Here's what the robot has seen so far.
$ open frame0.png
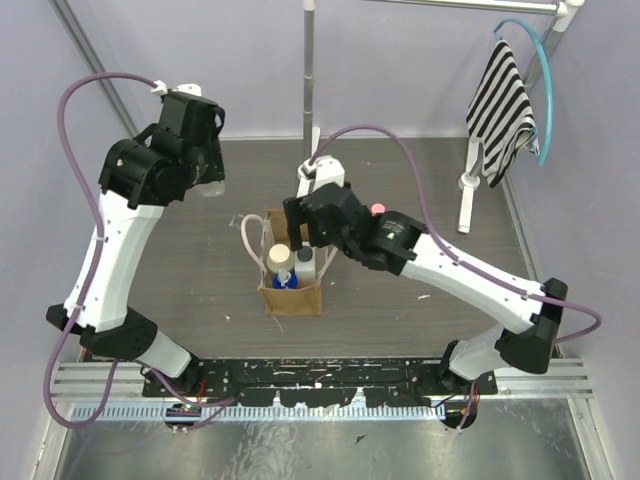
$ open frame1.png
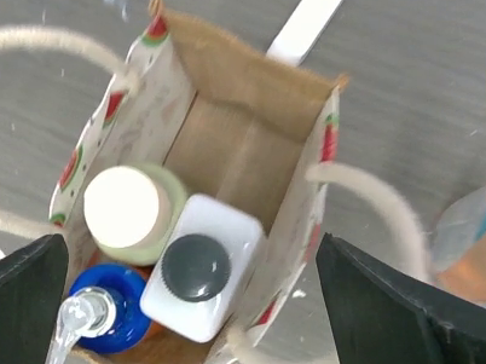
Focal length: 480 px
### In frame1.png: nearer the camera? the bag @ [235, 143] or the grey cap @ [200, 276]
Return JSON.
{"answer": "grey cap"}

